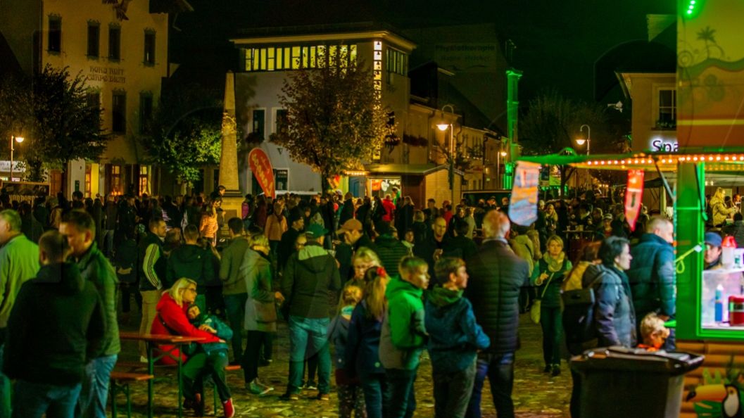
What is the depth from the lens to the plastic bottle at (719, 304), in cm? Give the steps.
Edges: (719, 284), (719, 323)
Physical size across the view ≈ 30.3 cm
Apparent size = 323 - 284 = 39 px
Focal length ≈ 1050 px
Distance from the camera = focal length * physical size / apparent size = 1050 * 30.3 / 39 = 815.8 cm
